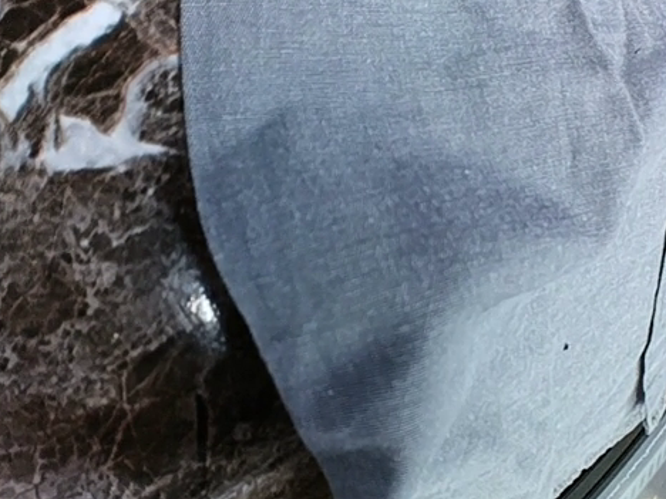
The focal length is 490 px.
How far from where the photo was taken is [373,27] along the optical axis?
87mm

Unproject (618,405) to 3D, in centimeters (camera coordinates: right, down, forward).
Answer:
(13.1, 7.1, 19.0)

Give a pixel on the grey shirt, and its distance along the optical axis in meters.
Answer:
(480,216), 0.099 meters

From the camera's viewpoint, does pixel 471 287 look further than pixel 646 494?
No

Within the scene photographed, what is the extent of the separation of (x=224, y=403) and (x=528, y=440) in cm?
11.1

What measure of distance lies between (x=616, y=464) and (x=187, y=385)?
24.7 centimetres

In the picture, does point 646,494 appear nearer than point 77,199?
No

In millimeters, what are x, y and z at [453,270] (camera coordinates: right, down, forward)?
(24, 4, 95)

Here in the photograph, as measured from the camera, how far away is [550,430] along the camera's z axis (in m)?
0.16

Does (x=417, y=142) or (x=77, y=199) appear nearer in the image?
(x=77, y=199)

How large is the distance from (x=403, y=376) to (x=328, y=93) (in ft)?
0.18

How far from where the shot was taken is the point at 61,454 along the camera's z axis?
78mm

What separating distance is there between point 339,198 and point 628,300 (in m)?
0.14

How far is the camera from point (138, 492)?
0.289 feet

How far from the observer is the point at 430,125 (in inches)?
3.81

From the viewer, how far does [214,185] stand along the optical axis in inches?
3.19

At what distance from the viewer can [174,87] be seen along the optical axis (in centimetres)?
7.4

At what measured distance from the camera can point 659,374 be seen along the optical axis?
20.5 cm
